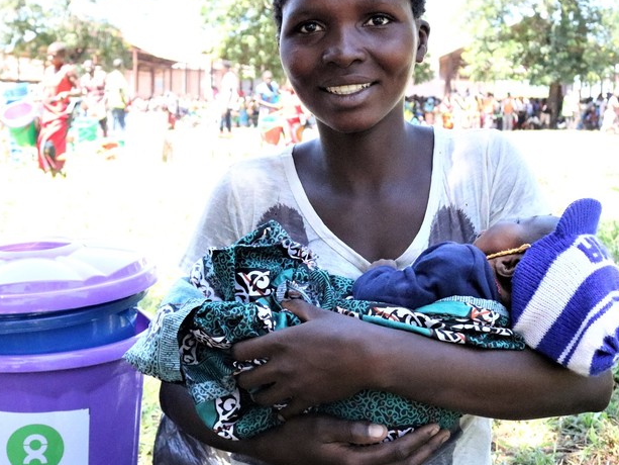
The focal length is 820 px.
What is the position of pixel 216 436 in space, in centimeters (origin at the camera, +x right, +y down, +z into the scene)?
(-15, 33, 133)

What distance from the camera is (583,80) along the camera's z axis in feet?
107

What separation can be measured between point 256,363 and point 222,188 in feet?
1.58

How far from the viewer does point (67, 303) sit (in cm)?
175

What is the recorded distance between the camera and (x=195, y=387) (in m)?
1.25

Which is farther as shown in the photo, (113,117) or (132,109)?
(132,109)

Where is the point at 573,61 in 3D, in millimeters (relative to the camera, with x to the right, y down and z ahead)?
(9910, -6434, 31649)

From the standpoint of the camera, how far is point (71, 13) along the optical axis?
1461 inches

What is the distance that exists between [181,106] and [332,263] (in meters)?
27.6

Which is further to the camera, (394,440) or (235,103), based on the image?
(235,103)

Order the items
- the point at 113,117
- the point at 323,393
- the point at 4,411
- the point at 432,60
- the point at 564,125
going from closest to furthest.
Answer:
the point at 323,393 → the point at 4,411 → the point at 113,117 → the point at 564,125 → the point at 432,60

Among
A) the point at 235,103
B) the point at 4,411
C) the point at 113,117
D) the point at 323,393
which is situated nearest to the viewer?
the point at 323,393

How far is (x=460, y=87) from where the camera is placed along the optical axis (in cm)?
4189

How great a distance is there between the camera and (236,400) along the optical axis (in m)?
1.26

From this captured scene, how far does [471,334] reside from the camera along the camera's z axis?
1.22 metres

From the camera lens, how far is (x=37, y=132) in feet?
32.9

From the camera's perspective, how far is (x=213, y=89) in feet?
117

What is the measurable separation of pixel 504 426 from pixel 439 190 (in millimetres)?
1482

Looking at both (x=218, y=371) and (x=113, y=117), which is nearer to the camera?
(x=218, y=371)

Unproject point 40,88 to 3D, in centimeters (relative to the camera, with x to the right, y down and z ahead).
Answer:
(-332, -178, 1005)

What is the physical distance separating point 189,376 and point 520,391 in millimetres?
501

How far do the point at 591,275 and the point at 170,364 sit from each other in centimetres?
62

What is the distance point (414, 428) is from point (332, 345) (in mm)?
214
